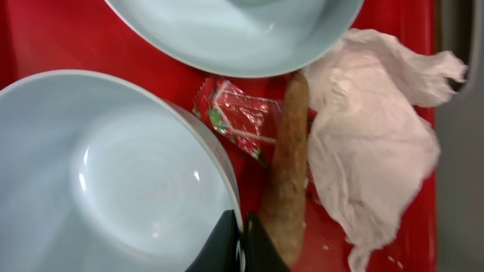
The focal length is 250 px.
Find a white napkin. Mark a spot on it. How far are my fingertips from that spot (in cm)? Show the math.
Where the fingertips would meet: at (239, 223), depth: about 9.5 cm
White napkin: at (373, 149), depth: about 17.0 cm
Ahead = object depth - fingertip depth = 17.0 - 9.5 = 7.5 cm
Right of the fingertips: about 9.3 cm
Down from the fingertips: about -2.5 cm
Total distance = sqrt(ahead^2 + right^2 + down^2) = sqrt(7.5^2 + 9.3^2 + (-2.5)^2) = 12.2 cm
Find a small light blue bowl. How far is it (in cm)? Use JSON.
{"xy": [236, 38], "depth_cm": 16.2}
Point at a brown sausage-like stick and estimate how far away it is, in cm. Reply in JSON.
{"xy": [283, 206], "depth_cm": 15.0}
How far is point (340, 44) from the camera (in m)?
0.163
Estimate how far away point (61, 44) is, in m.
0.138
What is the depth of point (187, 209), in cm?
13.8
